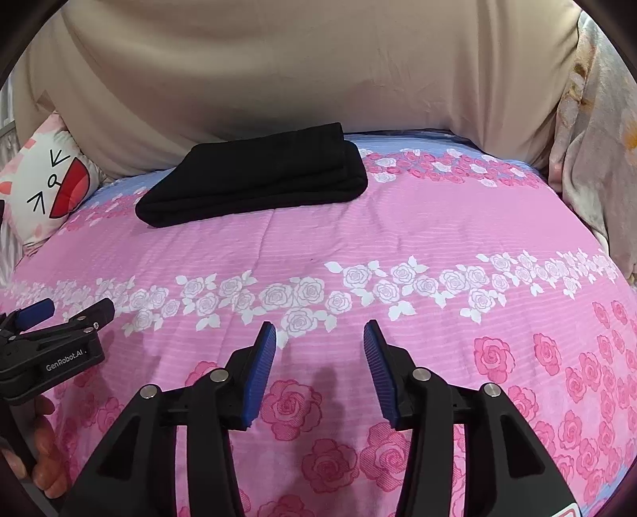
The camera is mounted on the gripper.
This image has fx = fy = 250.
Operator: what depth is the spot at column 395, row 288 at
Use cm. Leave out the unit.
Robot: 18.3
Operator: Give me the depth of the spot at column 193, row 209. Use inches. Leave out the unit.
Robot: 11.3
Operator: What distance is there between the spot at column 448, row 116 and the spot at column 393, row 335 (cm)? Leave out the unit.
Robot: 49.5
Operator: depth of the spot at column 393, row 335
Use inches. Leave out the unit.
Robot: 6.1
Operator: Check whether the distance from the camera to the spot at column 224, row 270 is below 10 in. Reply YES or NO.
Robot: YES
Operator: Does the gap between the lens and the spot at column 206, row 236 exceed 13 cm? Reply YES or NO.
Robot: YES
